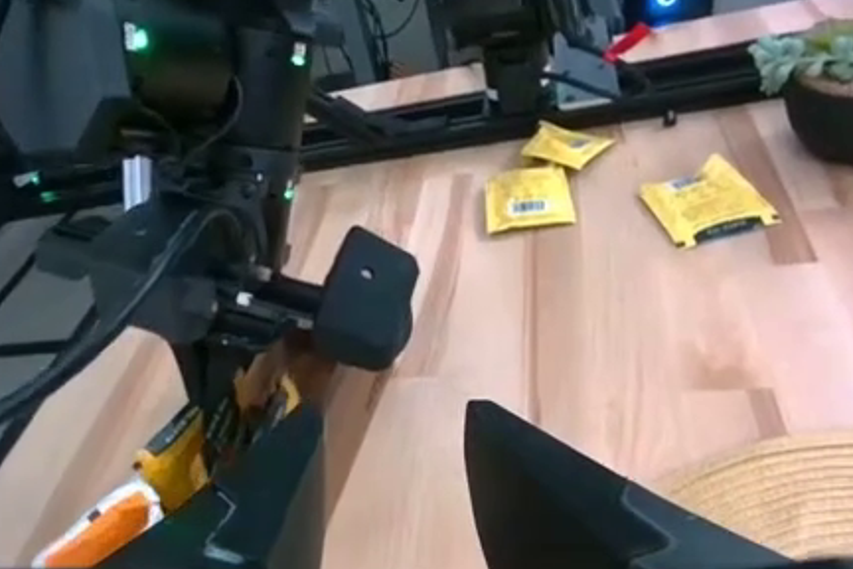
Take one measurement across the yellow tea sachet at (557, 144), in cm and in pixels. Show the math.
True span: about 5.3 cm
Edge pixels: (532, 138), (597, 155)
Span in pixels = sqrt((597 - 532)^2 + (155 - 138)^2) = 67 px
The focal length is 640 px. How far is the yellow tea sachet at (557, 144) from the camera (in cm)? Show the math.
Distance = focal length * true span / span in pixels = 640 * 5.3 / 67 = 50.6 cm
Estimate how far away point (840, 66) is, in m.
0.398
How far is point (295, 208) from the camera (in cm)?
61.4
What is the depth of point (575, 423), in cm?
34.8
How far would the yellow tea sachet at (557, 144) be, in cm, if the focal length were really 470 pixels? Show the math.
Distance = focal length * true span / span in pixels = 470 * 5.3 / 67 = 37.2 cm
